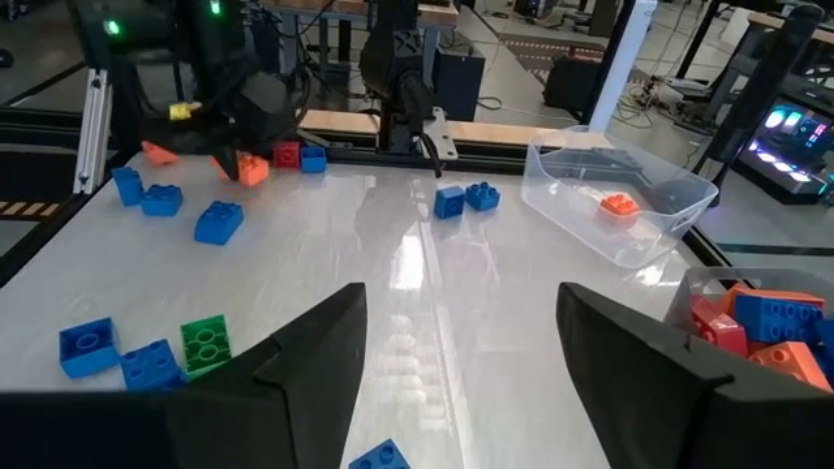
Operator: If the image were rotated 180 degrees, which side of the green block seen at (203, 332) would the orange block seen at (786, 357) be on, right or left?
Robot: left
Operator: Counting pixel columns from the left edge, does the green block seen at (203, 332) sit in a higher-numbered column than the orange block seen at (786, 357)?
Robot: no
Operator: Where should a highlight box go to cover the blue two-by-several brick seen at (777, 319), right or left?
Robot: right
